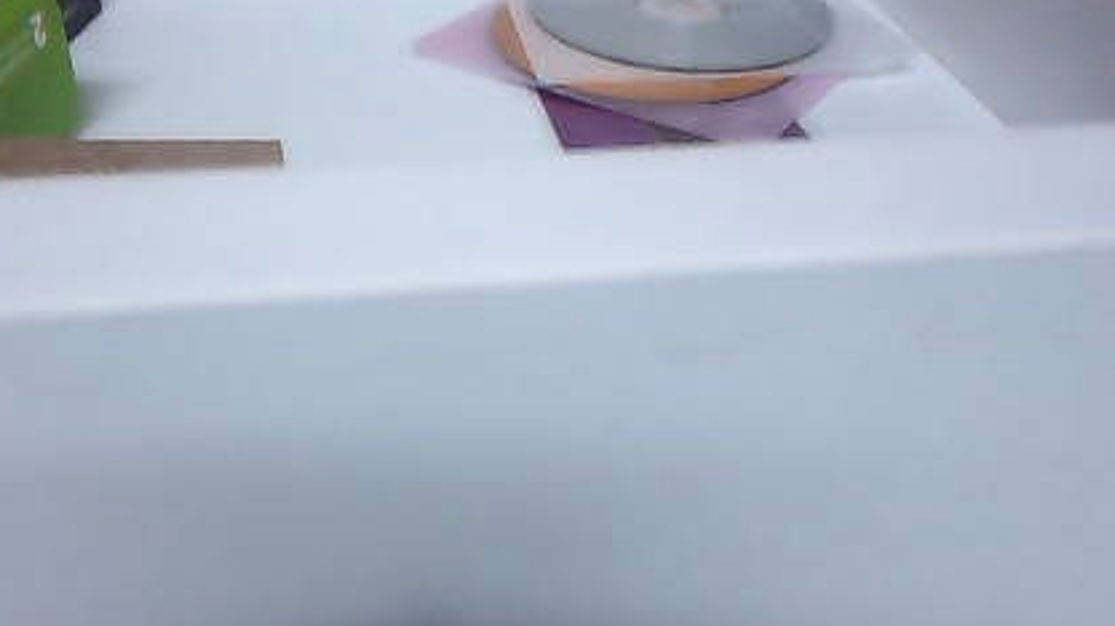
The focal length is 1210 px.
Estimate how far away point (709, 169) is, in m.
0.094
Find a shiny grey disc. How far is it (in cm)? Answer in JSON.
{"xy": [667, 12], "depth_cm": 46.2}
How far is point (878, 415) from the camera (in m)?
0.093
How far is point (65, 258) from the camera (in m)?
0.082
